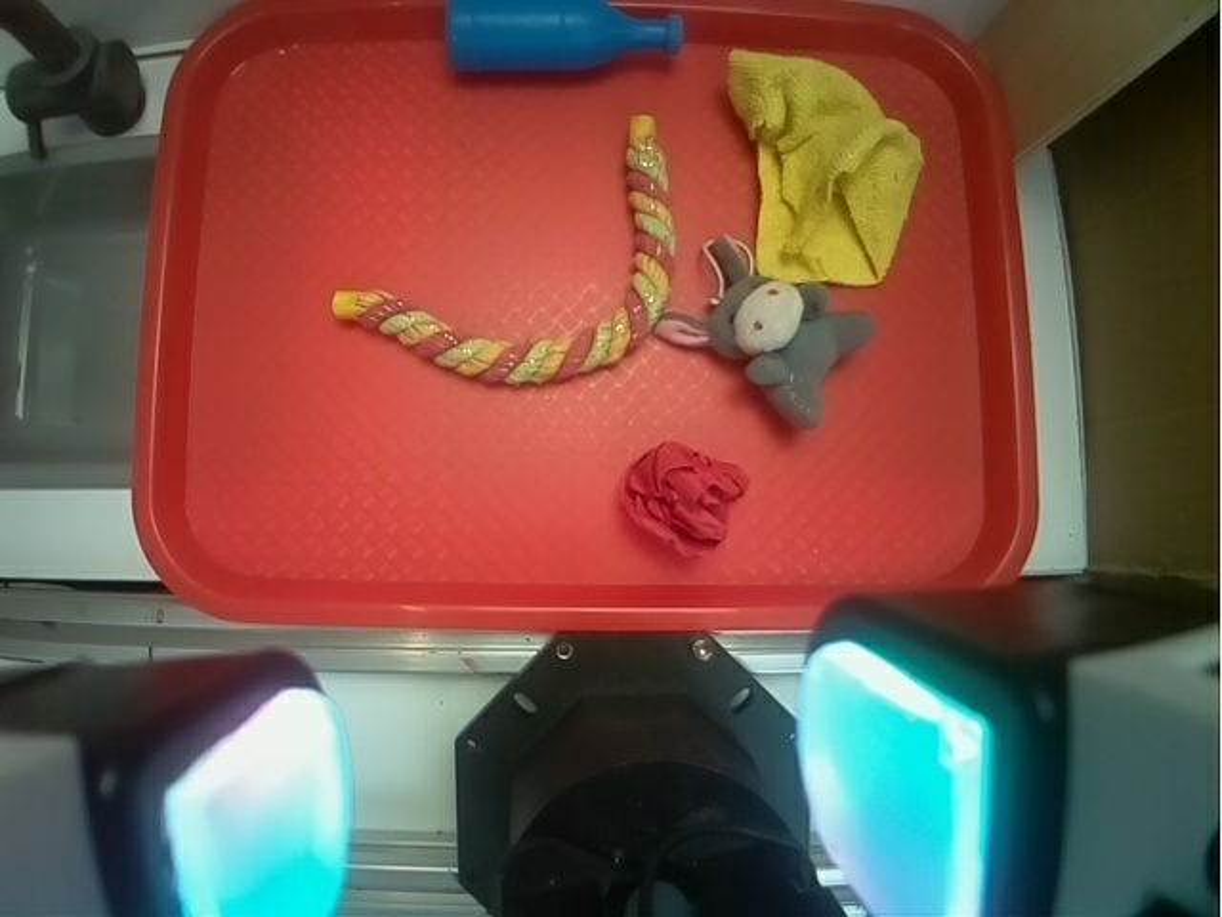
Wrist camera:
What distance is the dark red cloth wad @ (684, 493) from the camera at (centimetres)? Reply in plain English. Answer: In this image, the depth of the dark red cloth wad @ (684, 493) is roughly 24.7 cm.
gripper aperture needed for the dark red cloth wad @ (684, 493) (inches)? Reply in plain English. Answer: From the image, the width of the dark red cloth wad @ (684, 493) is estimated at 1.8 in.
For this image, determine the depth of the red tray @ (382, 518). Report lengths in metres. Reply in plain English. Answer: In this image, the depth of the red tray @ (382, 518) is roughly 0.286 m.
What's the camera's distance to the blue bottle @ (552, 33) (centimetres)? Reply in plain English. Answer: The blue bottle @ (552, 33) sits 27.4 cm from the camera.
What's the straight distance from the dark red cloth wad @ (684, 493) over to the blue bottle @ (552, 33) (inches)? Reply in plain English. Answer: The estimated distance from the blue bottle @ (552, 33) to the dark red cloth wad @ (684, 493) is 8.4 in.
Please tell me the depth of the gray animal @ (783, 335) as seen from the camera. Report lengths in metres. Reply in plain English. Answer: The gray animal @ (783, 335) lies at roughly 0.255 m from the camera.
